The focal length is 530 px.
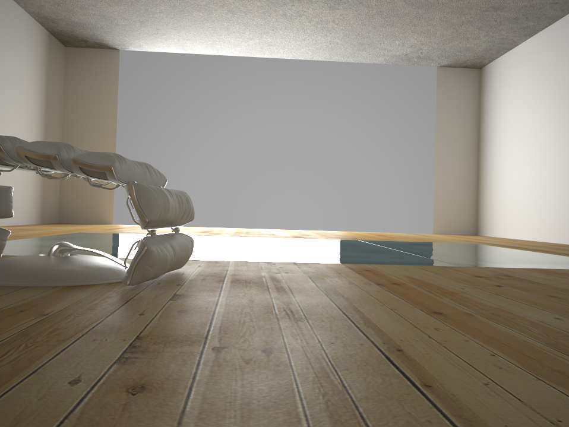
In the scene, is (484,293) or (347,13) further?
(347,13)

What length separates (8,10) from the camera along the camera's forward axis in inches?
220

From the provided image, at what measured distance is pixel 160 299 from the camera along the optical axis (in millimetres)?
1337

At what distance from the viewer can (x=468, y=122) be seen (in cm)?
768

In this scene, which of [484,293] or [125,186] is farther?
[484,293]

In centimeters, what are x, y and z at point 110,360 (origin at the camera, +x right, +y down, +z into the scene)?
(-26, 22, 79)

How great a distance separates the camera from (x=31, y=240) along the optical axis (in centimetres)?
342

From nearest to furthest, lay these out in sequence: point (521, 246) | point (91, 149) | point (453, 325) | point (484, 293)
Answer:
point (453, 325)
point (484, 293)
point (521, 246)
point (91, 149)

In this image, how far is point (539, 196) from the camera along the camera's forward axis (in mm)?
6037

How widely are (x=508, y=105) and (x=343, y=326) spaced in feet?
21.7

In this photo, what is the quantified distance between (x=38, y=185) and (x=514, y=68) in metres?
6.20

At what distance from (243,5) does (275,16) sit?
451mm

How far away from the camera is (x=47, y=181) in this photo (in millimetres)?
6874

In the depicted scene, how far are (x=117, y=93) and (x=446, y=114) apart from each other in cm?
472

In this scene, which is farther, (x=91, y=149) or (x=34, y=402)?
(x=91, y=149)

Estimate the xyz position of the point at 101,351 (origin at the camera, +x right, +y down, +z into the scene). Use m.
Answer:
(-0.29, 0.22, 0.84)

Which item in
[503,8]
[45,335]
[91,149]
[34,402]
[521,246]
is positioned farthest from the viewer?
[91,149]

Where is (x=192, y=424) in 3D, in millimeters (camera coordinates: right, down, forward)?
(-98, 224, 564)

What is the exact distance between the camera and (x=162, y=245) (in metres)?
1.60

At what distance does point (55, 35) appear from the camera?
6822mm

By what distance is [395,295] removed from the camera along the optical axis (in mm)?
1527

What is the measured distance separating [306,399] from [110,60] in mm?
7512

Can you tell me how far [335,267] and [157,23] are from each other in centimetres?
500
